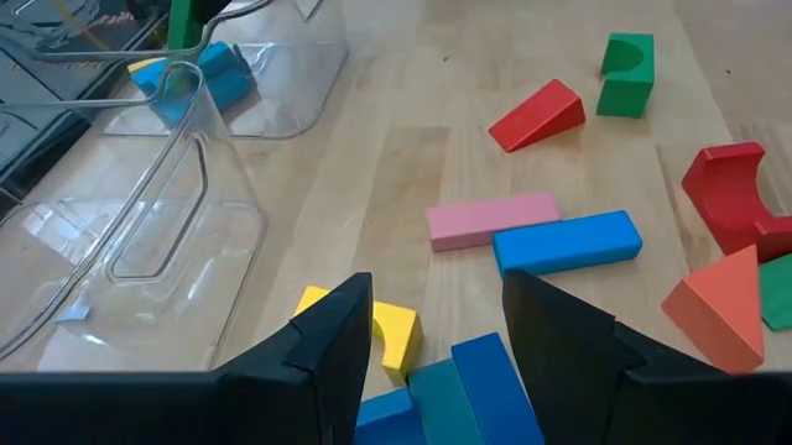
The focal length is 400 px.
Can you see if the yellow arched block located at (x=395, y=336) is left of the fingertips?
Options: Yes | No
Yes
How far is the yellow arched block located at (x=395, y=336) from where the picture was taken?
Options: 80.6 cm | 49.0 cm | 18.1 cm | 29.8 cm
18.1 cm
Along the tool's up/down axis, how far is the yellow arched block located at (x=395, y=336) from the gripper's pointing line?
Options: 5.3 cm up | 5.3 cm down
5.3 cm down
